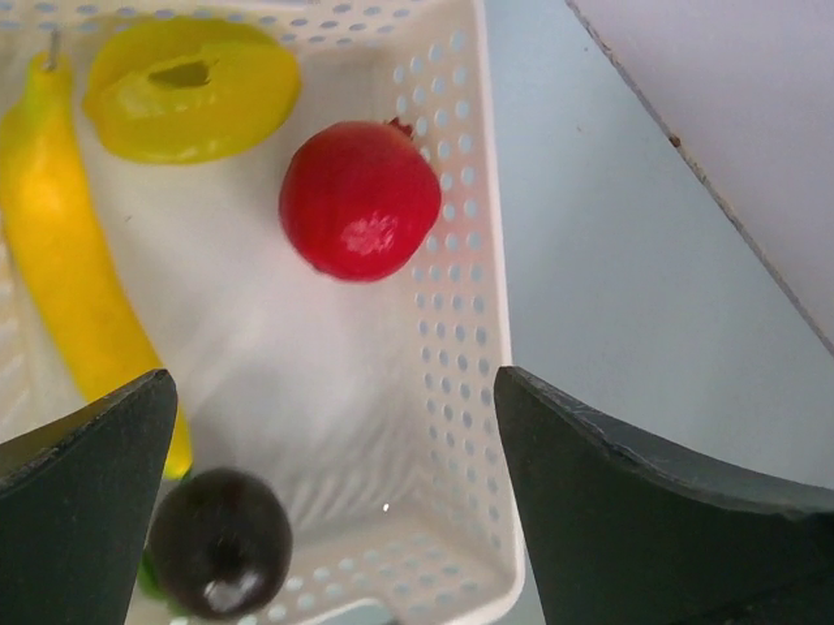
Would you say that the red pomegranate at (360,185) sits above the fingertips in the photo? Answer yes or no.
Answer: Yes.
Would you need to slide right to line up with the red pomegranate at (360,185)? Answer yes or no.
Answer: yes
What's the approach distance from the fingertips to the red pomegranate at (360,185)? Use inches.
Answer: Roughly 4.4 inches ahead of the tips.
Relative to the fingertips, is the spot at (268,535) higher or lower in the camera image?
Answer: In the camera image, the spot at (268,535) appears lower than the fingertips.
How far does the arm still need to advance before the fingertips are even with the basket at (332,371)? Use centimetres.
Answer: Around 9.3 centimetres forward.
